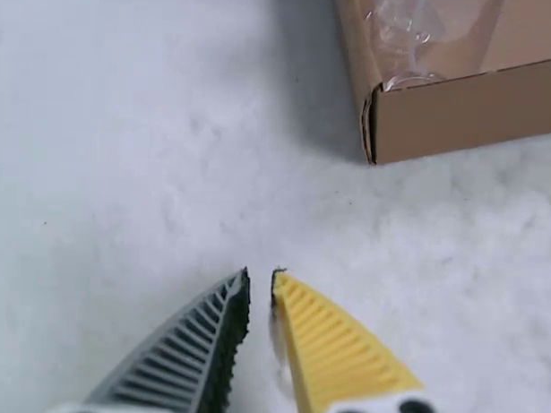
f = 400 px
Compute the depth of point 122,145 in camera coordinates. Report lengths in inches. Somewhere near 8.6 inches.
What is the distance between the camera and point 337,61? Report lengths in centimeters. About 20.4 centimeters from the camera.
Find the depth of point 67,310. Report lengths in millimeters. Point 67,310 sits about 186 millimeters away.
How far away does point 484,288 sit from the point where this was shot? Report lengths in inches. Point 484,288 sits about 5.8 inches away.
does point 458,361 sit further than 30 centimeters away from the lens No.
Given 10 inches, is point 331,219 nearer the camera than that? Yes.
